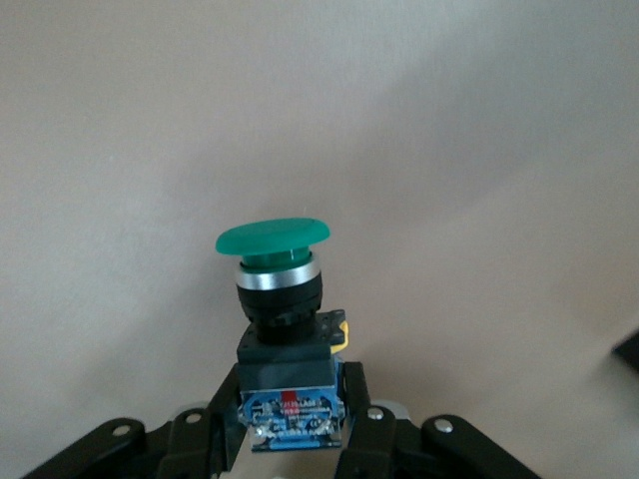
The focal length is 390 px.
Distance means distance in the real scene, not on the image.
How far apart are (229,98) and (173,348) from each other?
0.188 meters

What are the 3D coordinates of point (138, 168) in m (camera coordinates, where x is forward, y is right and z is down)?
(0.248, -0.118, -0.047)

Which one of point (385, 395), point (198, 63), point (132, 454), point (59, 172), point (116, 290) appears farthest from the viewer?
point (385, 395)

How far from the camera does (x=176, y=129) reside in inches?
9.43

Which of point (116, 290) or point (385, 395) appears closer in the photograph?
point (116, 290)

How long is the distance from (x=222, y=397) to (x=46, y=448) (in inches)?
12.03

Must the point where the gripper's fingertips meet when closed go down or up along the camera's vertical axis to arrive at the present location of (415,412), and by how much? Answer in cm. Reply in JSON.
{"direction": "down", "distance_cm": 7.9}

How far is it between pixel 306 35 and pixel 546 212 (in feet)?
0.623

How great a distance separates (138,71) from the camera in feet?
0.749

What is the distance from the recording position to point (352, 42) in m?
0.221

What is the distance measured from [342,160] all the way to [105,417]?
28.3cm

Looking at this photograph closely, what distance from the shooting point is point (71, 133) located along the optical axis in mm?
241

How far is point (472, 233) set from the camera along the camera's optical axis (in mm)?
260

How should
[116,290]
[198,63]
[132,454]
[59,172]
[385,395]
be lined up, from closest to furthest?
[132,454] → [198,63] → [59,172] → [116,290] → [385,395]

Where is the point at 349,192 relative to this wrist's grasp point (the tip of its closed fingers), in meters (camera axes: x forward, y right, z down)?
(0.088, 0.029, -0.092)

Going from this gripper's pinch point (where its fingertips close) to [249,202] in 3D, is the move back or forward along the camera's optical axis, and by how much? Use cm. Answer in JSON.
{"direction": "forward", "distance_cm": 9.1}

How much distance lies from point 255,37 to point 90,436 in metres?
0.209

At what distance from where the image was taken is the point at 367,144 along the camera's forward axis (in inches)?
9.50

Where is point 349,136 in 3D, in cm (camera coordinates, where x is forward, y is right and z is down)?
(24.0, 1.7, -6.5)

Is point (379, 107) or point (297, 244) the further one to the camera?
point (379, 107)

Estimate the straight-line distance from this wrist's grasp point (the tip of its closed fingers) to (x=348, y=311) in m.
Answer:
0.121

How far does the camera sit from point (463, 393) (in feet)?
1.001

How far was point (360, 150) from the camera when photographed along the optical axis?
0.796 feet

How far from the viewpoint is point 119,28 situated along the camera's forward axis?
0.221 meters

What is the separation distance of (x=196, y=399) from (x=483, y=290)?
23.7 centimetres

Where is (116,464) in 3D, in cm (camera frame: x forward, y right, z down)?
(9.8, -5.3, 5.7)

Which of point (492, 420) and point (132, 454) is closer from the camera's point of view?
point (132, 454)
